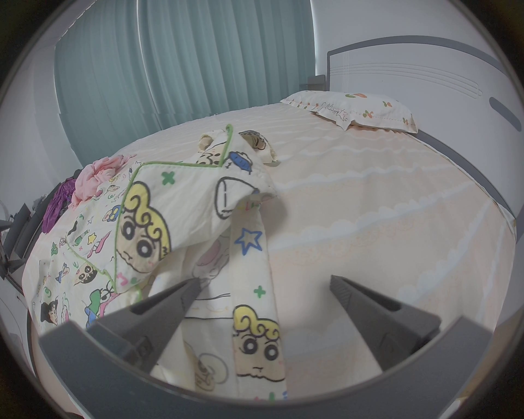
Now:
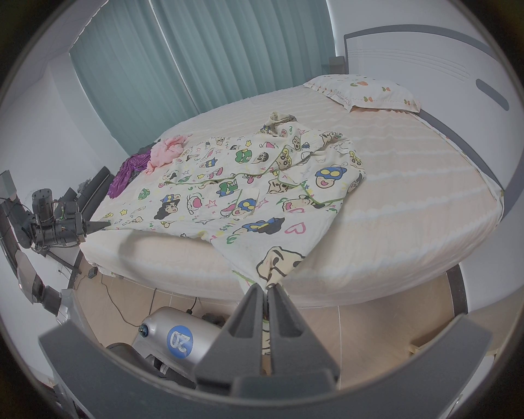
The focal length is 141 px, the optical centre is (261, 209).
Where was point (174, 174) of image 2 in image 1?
[75, 225]
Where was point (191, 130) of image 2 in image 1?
[139, 149]
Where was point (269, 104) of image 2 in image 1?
[236, 119]
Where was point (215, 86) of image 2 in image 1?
[182, 100]
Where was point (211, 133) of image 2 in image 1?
[153, 155]
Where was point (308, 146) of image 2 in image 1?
moved
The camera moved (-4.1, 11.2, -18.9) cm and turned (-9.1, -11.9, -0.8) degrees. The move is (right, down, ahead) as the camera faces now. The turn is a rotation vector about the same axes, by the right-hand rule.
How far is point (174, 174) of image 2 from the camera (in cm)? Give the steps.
Match in image 1: (75, 225)
Lens distortion: too large to triangulate
Depth ≈ 39.7 cm
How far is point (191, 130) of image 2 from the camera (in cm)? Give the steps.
Match in image 1: (139, 149)
Lens distortion: too large to triangulate
Depth ≈ 79.2 cm
